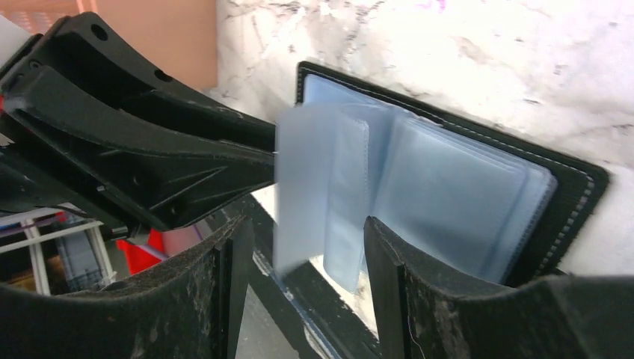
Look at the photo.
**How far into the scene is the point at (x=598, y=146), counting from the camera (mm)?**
Along the camera's viewing axis, the point at (x=598, y=146) is 101 millimeters out.

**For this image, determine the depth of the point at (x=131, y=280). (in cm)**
Relative to the camera, the point at (x=131, y=280) sits at a depth of 7.7 centimeters.

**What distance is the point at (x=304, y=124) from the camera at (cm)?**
From the lens, the point at (x=304, y=124) is about 15.1 centimeters away.

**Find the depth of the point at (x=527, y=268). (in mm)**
Measured from the camera, the point at (x=527, y=268) is 122 millimeters away.

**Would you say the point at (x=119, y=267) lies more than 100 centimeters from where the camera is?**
yes

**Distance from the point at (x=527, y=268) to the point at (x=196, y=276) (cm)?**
Between the point at (x=196, y=276) and the point at (x=527, y=268), the distance is 11.7 centimeters.

